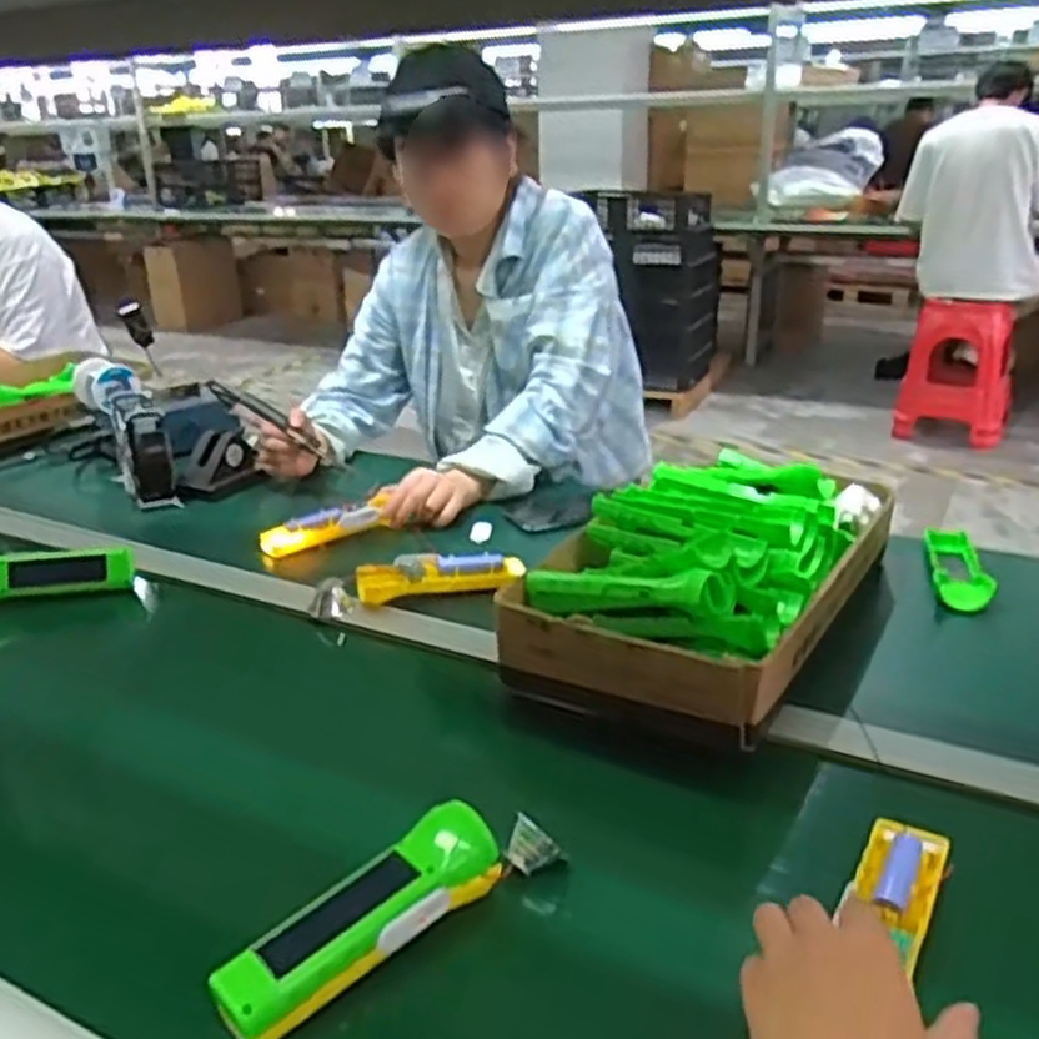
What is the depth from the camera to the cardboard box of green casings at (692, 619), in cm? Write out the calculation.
Opposite edges: (497, 594), (853, 594)
Real size across the line of sight ≈ 31.5 cm
Size in the image = 853 - 497 = 356 px
Focal length ≈ 950 px
Distance from the camera = focal length × real size / size in the image = 950 × 31.5 / 356 = 84.1 cm
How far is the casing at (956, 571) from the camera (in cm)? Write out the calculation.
Opposite edges: (929, 529), (979, 612)
Real size across the line of sight ≈ 9.7 cm
Size in the image = √((979 - 929)² + (612 - 529)²) = 97 px
Distance from the camera = focal length × real size / size in the image = 950 × 9.7 / 97 = 95.0 cm
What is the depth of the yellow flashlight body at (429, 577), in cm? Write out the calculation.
Opposite edges: (355, 586), (524, 565)
Real size across the line of sight ≈ 16.8 cm
Size in the image = √((524 - 355)² + (586 - 565)²) = 170 px
Distance from the camera = focal length × real size / size in the image = 950 × 16.8 / 170 = 93.9 cm
